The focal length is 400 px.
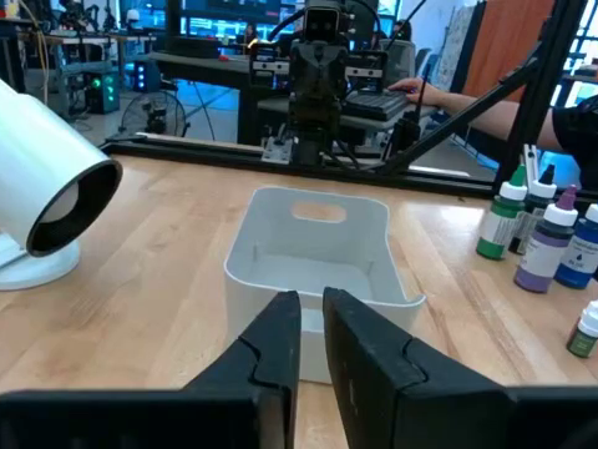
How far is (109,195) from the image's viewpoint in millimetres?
385

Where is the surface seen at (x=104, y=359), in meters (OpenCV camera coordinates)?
(-0.146, 0.101, 0.291)

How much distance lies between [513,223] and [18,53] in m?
4.27

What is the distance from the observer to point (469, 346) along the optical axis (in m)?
0.36

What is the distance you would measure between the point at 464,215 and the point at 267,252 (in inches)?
14.55

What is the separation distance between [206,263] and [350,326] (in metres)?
0.37

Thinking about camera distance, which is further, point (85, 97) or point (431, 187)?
point (85, 97)

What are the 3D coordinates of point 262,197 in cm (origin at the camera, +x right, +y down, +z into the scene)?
(-3.9, -2.8, 42.2)

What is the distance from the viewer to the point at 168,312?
350 millimetres

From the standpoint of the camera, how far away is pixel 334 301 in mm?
97

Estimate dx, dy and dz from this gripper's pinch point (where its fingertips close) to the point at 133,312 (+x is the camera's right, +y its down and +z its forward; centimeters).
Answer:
(-14.7, 5.7, 23.4)

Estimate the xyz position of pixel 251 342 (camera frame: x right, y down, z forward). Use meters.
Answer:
(-0.009, 0.022, 0.073)

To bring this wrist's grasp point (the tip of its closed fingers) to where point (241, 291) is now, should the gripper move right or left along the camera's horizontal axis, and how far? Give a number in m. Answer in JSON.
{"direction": "left", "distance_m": 0.040}

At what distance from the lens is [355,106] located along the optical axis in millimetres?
1022

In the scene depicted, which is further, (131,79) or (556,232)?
(131,79)

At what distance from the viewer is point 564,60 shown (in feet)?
2.23

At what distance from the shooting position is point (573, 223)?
44.6 centimetres

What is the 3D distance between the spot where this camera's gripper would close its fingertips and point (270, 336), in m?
0.04

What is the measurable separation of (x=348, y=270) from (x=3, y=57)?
4240mm

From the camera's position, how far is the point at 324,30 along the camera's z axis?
21.42 inches

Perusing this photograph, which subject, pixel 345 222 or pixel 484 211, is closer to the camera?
pixel 345 222

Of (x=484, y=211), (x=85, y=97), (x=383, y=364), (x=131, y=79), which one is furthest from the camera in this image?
(x=131, y=79)

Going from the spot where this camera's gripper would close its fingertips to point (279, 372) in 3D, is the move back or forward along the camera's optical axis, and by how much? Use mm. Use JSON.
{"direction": "back", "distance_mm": 47}

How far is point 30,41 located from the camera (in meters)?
3.45

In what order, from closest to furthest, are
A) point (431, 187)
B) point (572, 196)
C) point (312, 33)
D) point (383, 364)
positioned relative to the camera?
point (383, 364) < point (572, 196) < point (312, 33) < point (431, 187)

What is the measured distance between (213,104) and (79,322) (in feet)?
11.12

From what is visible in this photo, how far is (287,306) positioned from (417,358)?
3.3 cm
